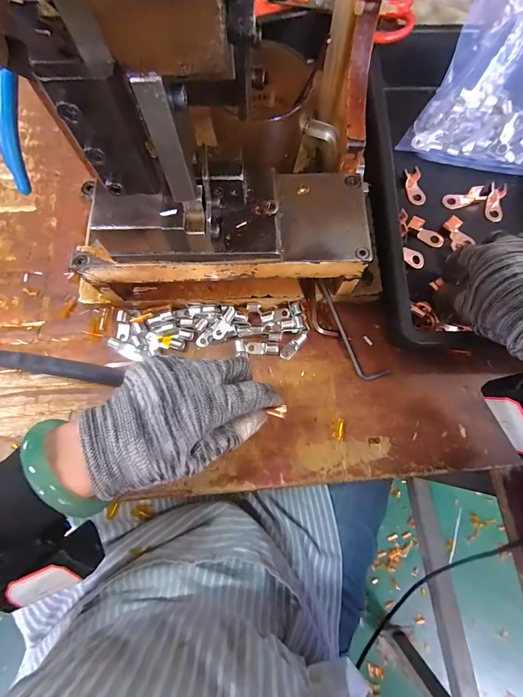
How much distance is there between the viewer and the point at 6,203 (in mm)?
365

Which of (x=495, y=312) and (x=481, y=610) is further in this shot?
(x=481, y=610)

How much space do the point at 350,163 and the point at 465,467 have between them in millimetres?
293

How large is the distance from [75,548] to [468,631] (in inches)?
45.04

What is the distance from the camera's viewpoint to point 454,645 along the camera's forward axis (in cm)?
51.5

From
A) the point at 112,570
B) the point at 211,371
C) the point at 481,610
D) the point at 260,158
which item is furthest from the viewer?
the point at 481,610

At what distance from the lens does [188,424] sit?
0.183 m

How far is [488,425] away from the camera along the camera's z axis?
294mm

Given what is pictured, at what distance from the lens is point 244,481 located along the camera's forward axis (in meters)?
0.286

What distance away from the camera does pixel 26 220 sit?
0.360 meters

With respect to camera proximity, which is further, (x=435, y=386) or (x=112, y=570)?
(x=112, y=570)

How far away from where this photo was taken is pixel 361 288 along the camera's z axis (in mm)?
321

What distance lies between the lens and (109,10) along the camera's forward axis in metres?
0.104

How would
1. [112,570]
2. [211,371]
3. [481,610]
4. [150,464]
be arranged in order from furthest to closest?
[481,610], [112,570], [211,371], [150,464]

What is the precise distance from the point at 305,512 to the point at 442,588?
1.039 feet

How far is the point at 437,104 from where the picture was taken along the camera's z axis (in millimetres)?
366

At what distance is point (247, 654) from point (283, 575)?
0.130 m

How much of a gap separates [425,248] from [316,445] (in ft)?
0.781

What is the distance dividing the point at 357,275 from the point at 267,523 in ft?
1.094

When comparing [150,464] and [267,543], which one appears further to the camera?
[267,543]

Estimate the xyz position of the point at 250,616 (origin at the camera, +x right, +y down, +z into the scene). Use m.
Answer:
(-0.011, 0.267, 0.315)

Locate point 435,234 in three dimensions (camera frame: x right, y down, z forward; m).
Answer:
(0.190, -0.124, 0.345)

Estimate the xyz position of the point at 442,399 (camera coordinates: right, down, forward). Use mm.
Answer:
(173, 49, 303)
